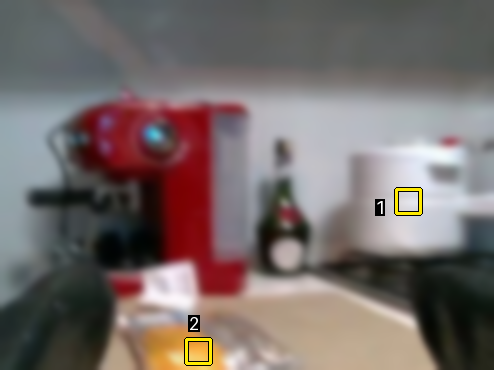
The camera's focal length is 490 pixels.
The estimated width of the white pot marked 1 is 0.172 meters.
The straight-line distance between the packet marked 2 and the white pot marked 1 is 0.497 meters.
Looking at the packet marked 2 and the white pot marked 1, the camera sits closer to the packet.
